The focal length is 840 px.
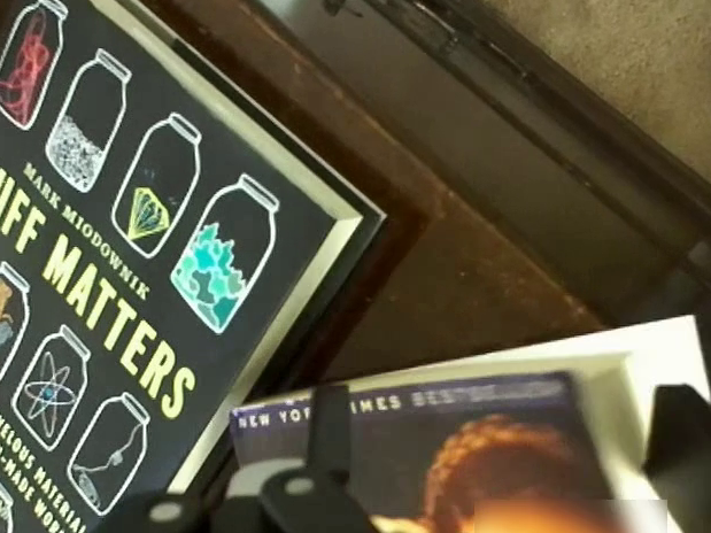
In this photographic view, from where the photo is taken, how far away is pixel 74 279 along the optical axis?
10.97 inches

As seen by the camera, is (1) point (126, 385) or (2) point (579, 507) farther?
(1) point (126, 385)

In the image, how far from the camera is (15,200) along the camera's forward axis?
0.291 metres

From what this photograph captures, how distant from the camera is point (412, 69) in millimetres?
501

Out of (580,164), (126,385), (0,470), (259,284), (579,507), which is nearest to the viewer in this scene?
(579,507)

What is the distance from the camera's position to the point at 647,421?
0.559ft

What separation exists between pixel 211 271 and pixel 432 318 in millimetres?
66

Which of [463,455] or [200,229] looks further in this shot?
[200,229]

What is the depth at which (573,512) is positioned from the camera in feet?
0.558

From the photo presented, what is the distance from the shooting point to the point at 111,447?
274 millimetres

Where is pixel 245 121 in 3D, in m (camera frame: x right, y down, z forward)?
(-0.032, -0.041, 0.244)

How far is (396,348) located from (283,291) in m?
0.040

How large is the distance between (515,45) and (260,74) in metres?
0.706

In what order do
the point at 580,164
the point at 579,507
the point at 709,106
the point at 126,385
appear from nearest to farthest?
the point at 579,507, the point at 126,385, the point at 580,164, the point at 709,106

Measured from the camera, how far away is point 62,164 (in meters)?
0.277

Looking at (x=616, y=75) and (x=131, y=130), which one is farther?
(x=616, y=75)

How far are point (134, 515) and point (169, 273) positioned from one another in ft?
0.498

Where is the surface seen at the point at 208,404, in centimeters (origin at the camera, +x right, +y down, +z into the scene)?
(-4.4, 4.2, 25.2)

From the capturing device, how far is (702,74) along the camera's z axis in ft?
3.091

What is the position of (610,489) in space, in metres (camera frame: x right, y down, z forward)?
(0.052, 0.045, 0.168)

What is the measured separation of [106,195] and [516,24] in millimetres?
875

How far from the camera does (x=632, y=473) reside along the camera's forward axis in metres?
0.168

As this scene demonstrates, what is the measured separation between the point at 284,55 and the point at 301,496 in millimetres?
177
